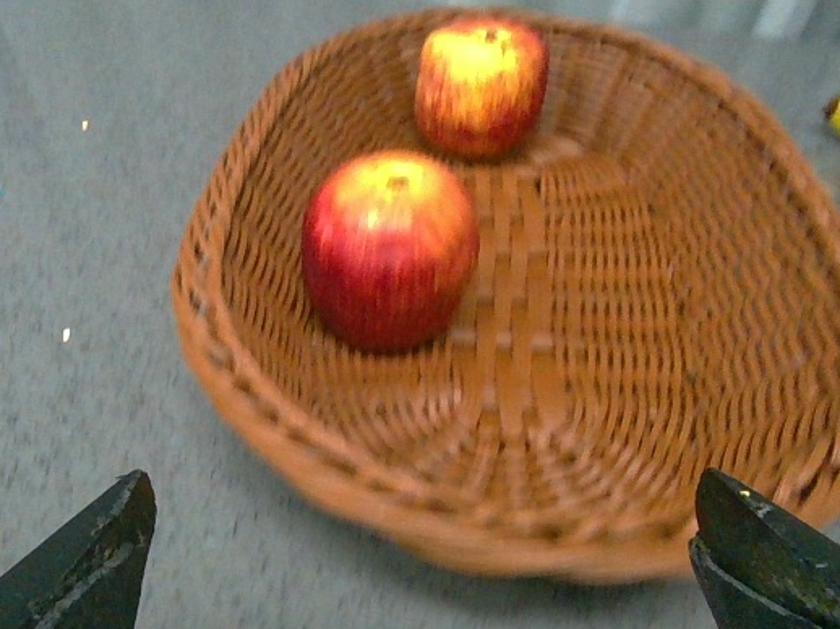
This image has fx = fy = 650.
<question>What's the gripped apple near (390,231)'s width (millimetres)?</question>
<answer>It measures about 65 millimetres.</answer>
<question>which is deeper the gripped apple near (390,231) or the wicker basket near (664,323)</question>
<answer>That's the wicker basket.</answer>
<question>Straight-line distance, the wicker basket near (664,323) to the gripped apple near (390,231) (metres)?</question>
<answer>Close to 0.135 metres.</answer>
